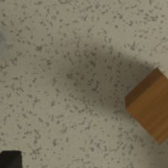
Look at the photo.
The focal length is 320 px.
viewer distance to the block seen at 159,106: 19.1 cm
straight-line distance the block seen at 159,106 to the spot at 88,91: 5.5 cm
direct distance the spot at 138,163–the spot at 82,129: 4.7 cm
